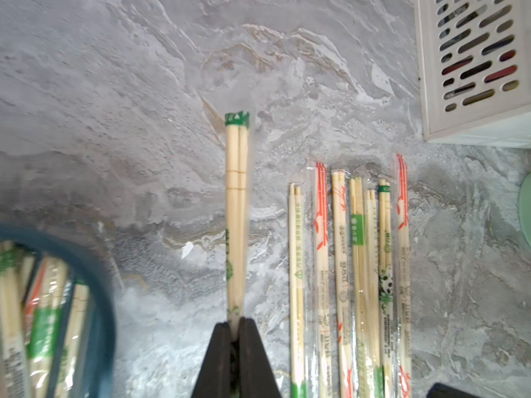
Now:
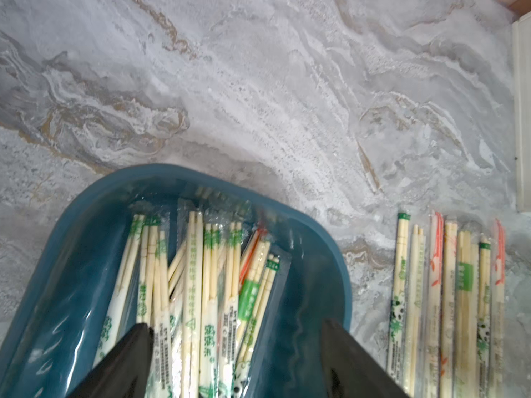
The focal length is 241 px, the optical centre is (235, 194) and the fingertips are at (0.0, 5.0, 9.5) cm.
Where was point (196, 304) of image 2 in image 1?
out of view
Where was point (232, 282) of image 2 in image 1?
[9, 318]
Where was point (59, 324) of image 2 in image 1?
out of view
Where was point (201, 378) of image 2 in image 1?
out of view
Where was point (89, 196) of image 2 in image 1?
out of view
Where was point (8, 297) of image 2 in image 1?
out of view
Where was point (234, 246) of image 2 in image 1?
[4, 273]
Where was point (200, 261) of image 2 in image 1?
out of view
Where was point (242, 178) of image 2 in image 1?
[32, 177]
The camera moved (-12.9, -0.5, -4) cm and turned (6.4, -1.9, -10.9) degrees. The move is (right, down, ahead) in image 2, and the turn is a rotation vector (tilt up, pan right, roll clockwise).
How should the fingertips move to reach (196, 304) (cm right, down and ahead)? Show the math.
In image 1: out of view, so can't triangulate
Depth by eye: about 16.5 cm
Right of the camera: about -2.6 cm
Down from the camera: about 7.1 cm
Offset = (right, down, depth) - fingertips = (-2.6, 7.1, 16.5) - (0.0, 5.0, 9.5) = (-2.6, 2.1, 7.0) cm
If I closed now, would that point be between the fingertips? no
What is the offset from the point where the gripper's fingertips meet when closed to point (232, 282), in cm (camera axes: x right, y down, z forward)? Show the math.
In image 1: (9, 318)
Lens distortion: small
Corrected for the turn = (9, 318) rotated by (-6.4, 1.9, 10.9) degrees = (-10, 303)
Parallax in x = -10 - 232 = -242 px
Pixels from centre = -10 - 235 = -245 px
Depth = (focal length * move right - pixels from centre * move ahead) / parallax = (241 * (-12.9) - (-245) * (-4)) / (-242) = (-3108.9 - 980) / (-242) = -4088.9 / (-242) = 16.9 cm
Right of the camera: about -0.2 cm
Down from the camera: about 5.8 cm
Offset = (right, down, depth) - fingertips = (-0.2, 5.8, 16.9) - (0.0, 5.0, 9.5) = (-0.2, 0.8, 7.4) cm
If I closed now, would that point be between the fingertips? no
